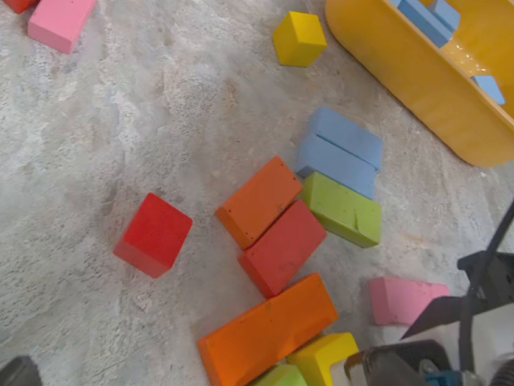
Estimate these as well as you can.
If you spun the picture half a turn, which of the yellow cube at <300, 41> or the green brick at <348, 214> would sit higher in the frame?
the green brick
In pixel coordinates with the origin at the top-left and y increasing downward, which has the smaller y value: the green brick at <348, 214> or the orange brick at <280, 326>?
the green brick
